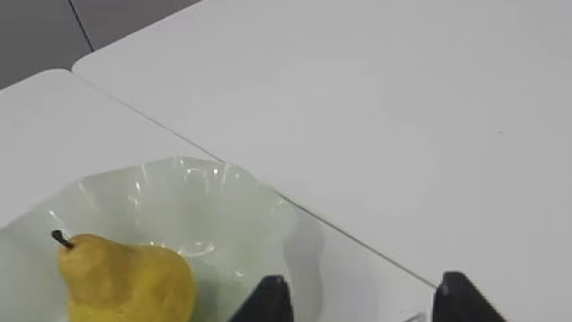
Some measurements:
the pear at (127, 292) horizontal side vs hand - left
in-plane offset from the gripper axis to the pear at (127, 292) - left: 5.2 in, down: 5.6 in
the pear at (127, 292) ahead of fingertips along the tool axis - 7.8 in
